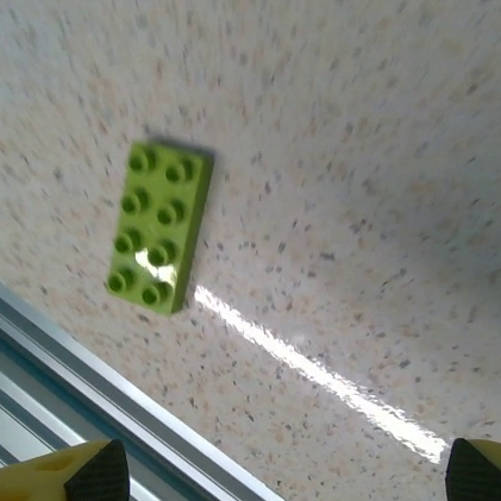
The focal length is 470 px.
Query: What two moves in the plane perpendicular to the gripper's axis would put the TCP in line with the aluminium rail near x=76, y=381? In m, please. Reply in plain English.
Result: To center the aluminium rail near x=76, y=381 on the tool axis, the gripper moves 0.101 m left and 0.068 m down.
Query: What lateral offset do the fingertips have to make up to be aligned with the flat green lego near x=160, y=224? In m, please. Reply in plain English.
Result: Compared with the fingertips, the flat green lego near x=160, y=224 sits off to the side by 0.047 m left.
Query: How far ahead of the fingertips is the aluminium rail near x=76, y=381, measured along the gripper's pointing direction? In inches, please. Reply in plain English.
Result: Projected onto the approach axis, the distance from the fingertips to the aluminium rail near x=76, y=381 comes to 4.5 in.
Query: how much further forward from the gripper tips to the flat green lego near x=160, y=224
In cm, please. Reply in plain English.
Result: The approach depth from the fingertips to the flat green lego near x=160, y=224 is about 10.0 cm.
